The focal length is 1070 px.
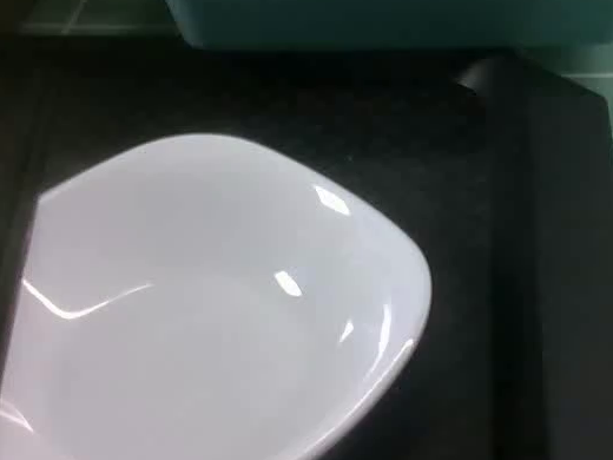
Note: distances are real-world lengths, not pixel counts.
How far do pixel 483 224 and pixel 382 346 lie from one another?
3.25 inches

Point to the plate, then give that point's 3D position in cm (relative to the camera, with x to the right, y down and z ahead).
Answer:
[186,328], at (-3.3, 2.8, 30.8)

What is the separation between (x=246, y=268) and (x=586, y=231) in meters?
0.10

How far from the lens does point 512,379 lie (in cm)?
27.5

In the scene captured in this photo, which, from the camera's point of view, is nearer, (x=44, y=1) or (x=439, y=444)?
(x=439, y=444)

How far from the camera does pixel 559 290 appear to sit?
0.27m

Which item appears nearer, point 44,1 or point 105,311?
point 105,311

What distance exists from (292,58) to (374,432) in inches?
6.68

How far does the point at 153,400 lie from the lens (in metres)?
0.29

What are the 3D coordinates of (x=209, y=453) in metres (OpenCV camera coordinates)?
(-0.024, 0.056, 0.277)

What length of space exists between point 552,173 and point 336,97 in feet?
0.35

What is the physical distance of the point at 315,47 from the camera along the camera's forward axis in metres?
0.39

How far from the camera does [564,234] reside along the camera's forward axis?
0.29 m

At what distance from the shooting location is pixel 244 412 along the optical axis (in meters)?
0.28

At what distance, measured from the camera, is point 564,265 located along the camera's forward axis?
0.920ft

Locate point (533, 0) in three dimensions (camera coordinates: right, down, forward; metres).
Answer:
(0.080, -0.081, 0.368)

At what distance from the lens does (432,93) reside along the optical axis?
0.39m
